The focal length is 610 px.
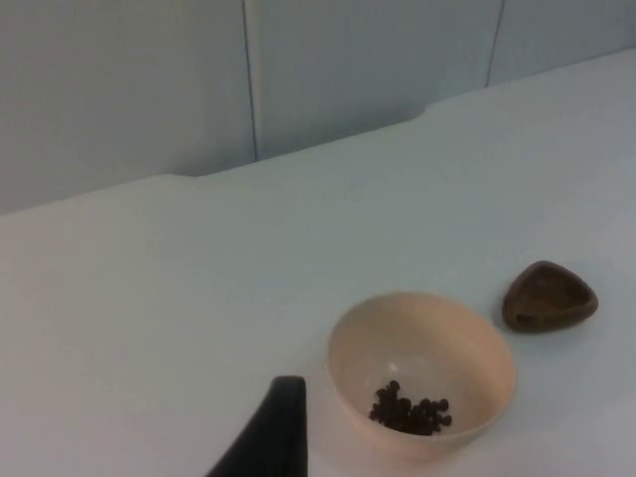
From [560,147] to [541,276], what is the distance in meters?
0.311

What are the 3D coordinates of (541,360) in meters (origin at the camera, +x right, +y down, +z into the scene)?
(0.201, 0.102, 0.563)

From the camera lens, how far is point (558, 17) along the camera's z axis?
96.1 cm

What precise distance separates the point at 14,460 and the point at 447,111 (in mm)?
728

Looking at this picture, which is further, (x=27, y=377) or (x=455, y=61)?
(x=455, y=61)

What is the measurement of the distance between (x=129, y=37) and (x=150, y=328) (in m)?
0.310

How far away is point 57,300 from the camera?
0.611m

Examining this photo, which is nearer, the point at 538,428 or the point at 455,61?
the point at 538,428

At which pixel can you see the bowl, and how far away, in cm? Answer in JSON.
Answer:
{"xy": [349, 343], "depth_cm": 51.5}

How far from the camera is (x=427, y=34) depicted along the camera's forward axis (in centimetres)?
85.1

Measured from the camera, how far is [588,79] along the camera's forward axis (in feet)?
3.369

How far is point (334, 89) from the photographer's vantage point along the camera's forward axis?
2.731 ft

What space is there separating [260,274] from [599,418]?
13.55 inches

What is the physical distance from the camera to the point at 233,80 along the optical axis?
746mm

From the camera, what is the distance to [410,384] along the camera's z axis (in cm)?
53.6

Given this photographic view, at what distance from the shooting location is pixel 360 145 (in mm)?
852

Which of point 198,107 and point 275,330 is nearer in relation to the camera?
point 275,330

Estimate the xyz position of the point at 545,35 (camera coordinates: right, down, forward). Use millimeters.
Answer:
(353, -339, 973)
